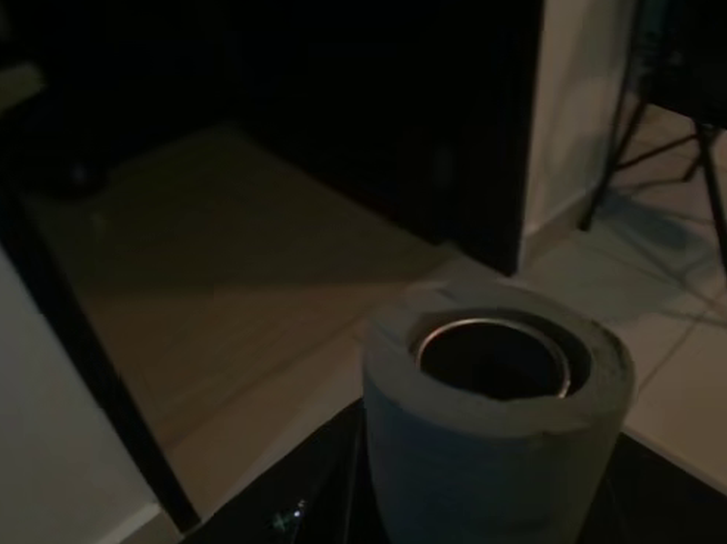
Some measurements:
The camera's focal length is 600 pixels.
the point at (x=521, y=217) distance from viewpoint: 1175 mm
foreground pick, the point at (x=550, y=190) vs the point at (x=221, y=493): The point at (x=221, y=493)
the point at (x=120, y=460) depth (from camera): 744 mm
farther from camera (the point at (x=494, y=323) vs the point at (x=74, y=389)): The point at (x=74, y=389)
